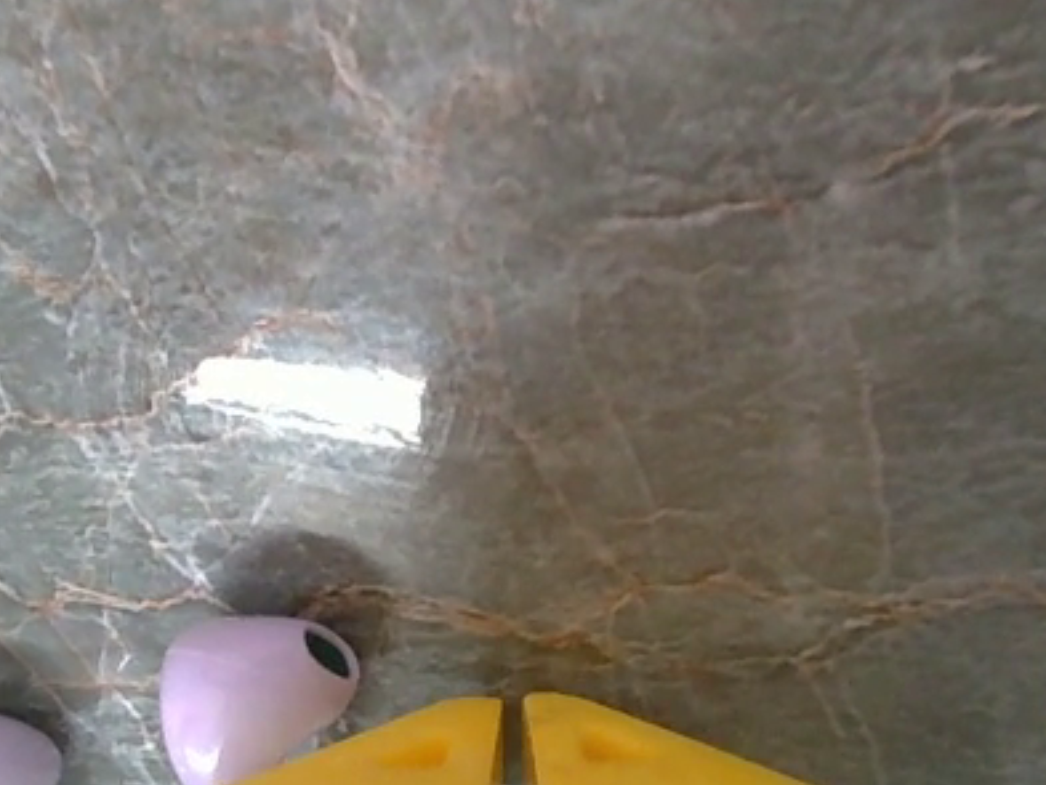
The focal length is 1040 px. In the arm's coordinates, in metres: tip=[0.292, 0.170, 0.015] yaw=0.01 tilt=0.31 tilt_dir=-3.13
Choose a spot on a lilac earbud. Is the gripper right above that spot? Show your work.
Lilac earbud: pixel (254, 685)
Spot straight below the gripper: (515, 741)
Gap right in the picture ~ -0.020 m
Gap up in the picture ~ 0.010 m
Picture right, in the arm's axes = (cos(yaw), sin(yaw)) = (cos(0.01), sin(0.01)) = (1.000, 0.010)
Picture up, in the arm's axes = (-sin(yaw), cos(yaw)) = (-0.010, 1.000)
Move = gap right * picture right + gap up * picture up = -0.020 * (1.000, 0.010) + 0.010 * (-0.010, 1.000) = (-0.020, 0.010) m
Target = tip + move = (0.292, 0.170) + (-0.020, 0.010) = (0.272, 0.180) m
Distance to move = sqrt((-0.020)**2 + 0.010**2) = 0.022 m
Lined up (within 0.02 m)? 0.022 >= 0.02, so no
